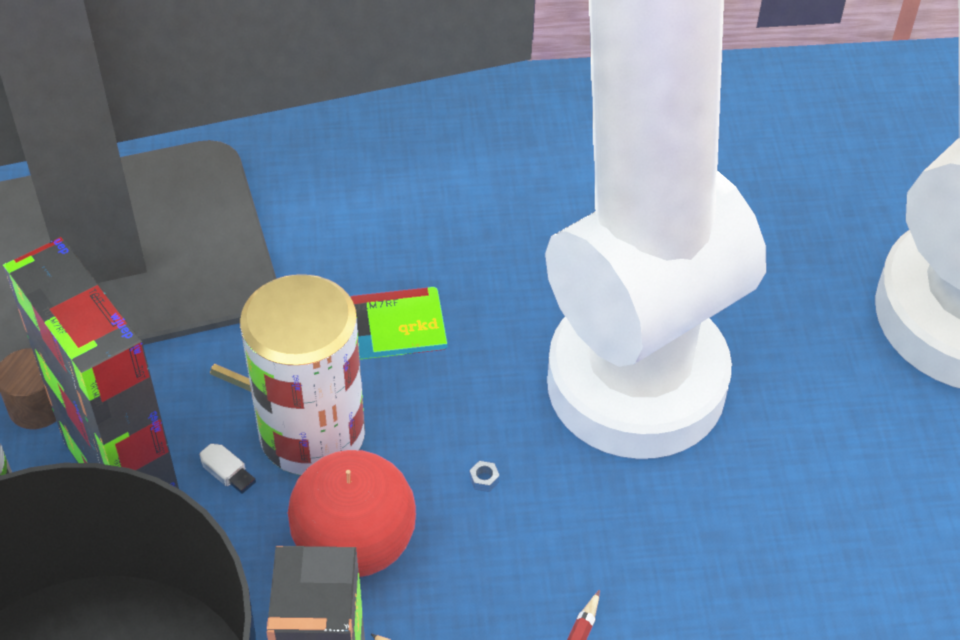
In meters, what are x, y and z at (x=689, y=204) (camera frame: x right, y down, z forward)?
(0.114, -0.063, 0.850)

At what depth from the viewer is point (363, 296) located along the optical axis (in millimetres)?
1060

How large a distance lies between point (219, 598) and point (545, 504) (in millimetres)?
207

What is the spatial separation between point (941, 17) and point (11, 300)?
0.898 m

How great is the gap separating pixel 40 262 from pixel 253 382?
0.142m

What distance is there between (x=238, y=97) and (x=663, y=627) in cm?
42.3

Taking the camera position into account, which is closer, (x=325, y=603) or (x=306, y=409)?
(x=325, y=603)

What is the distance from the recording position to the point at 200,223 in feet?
3.568

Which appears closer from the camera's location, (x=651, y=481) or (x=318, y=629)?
(x=318, y=629)

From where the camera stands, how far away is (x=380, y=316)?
3.444 feet

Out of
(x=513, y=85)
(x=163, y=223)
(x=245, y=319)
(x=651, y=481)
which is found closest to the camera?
(x=245, y=319)

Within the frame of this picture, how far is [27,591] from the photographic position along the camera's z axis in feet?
2.984

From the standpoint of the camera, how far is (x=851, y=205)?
1.120 meters

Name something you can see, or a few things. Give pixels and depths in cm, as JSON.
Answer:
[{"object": "card", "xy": [399, 323], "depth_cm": 104.6}, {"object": "USB stick", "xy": [226, 467], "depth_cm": 96.3}]

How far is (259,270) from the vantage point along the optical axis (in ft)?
3.483

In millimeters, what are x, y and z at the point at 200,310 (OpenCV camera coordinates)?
(-185, -6, 1039)

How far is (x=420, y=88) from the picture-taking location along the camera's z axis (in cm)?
119.0

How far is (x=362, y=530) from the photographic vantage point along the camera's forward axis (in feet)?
2.886
